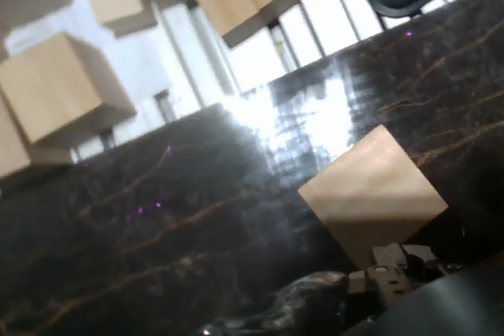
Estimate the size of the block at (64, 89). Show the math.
Real size ≈ 6.4 cm
Edge pixels: (16, 116), (109, 66)
Apparent size = sqrt((109 - 16)^2 + (116 - 66)^2) = 106 px
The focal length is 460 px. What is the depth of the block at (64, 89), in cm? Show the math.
Depth = focal length * real size / apparent size = 460 * 6.4 / 106 = 27.8 cm
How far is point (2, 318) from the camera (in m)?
0.306
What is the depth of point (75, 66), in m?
0.266
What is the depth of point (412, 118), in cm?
31.2
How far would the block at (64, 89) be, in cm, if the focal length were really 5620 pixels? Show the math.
Depth = focal length * real size / apparent size = 5620 * 6.4 / 106 = 339.3 cm
